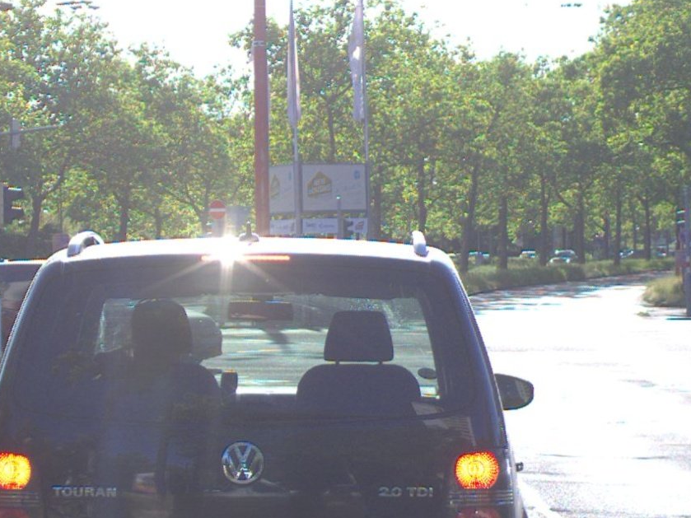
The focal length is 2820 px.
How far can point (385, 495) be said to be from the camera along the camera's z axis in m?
8.03

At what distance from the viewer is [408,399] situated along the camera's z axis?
8057 mm

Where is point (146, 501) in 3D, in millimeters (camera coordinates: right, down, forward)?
(-568, 688, 8031)

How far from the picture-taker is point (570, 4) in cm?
4088

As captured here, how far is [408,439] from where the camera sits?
8034 millimetres

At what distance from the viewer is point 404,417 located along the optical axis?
8031 millimetres

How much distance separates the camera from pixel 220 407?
32.0 ft

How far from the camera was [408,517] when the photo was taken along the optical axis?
26.2 ft

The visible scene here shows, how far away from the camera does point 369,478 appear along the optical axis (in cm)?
797

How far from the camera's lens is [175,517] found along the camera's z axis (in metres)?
7.67

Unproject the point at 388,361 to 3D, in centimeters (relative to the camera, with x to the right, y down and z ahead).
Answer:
(12, 29, 805)

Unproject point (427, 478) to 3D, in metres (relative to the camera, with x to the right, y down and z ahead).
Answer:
(0.23, 0.62, 8.01)
